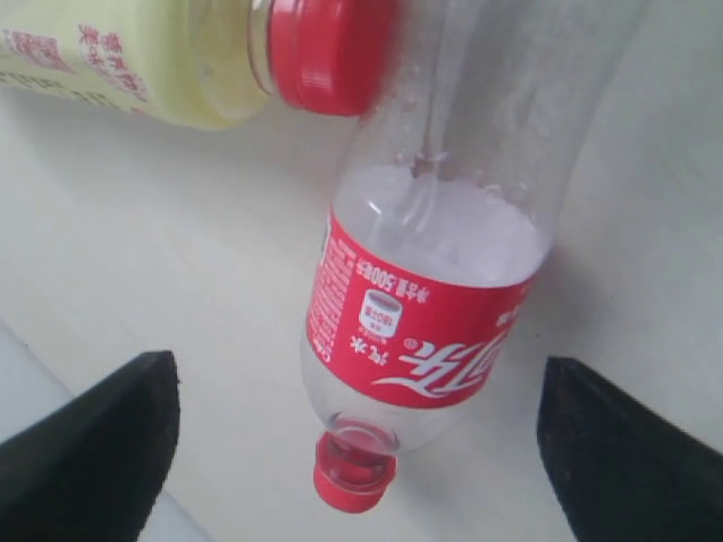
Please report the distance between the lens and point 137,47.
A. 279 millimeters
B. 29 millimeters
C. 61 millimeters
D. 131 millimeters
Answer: D. 131 millimeters
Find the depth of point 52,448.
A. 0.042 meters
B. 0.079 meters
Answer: B. 0.079 meters
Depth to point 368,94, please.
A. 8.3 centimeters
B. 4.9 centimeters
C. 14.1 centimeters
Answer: C. 14.1 centimeters
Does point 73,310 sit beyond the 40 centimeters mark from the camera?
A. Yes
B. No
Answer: B. No
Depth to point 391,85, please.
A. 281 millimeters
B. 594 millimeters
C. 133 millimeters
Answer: C. 133 millimeters
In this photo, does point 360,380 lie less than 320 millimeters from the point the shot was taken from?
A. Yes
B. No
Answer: A. Yes
